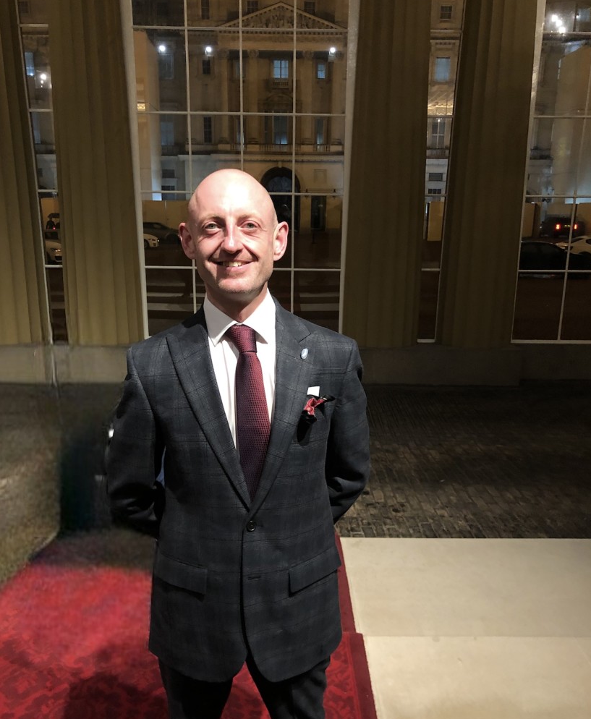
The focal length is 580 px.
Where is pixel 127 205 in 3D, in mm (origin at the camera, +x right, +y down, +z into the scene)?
(-1772, -1631, 6131)

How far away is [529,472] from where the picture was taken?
14.5 feet

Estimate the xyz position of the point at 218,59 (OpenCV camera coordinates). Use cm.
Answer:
(-81, -317, 616)

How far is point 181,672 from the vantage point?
1.35 meters

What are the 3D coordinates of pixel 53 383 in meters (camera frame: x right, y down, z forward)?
(-2.64, 0.26, 6.30)

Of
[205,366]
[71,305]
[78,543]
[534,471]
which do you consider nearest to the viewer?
[205,366]

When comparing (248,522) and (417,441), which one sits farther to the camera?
(417,441)

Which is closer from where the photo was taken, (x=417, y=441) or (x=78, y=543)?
(x=78, y=543)

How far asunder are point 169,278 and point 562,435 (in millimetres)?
11996

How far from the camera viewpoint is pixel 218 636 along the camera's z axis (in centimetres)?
131

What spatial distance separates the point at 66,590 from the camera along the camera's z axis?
8.90 feet

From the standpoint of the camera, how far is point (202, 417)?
4.14ft

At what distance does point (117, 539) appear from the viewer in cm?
315

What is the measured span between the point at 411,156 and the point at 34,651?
5381mm

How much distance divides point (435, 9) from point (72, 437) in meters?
6.15

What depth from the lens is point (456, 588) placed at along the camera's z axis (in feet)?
9.55

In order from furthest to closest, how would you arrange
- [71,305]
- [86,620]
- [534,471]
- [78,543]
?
[71,305] > [534,471] > [78,543] > [86,620]

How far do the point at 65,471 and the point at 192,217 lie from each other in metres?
3.27

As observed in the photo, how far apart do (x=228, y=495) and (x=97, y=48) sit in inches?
233

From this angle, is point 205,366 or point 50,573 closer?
point 205,366

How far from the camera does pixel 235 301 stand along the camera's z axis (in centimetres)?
128

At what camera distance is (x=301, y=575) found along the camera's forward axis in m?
1.34

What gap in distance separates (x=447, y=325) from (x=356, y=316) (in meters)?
1.02
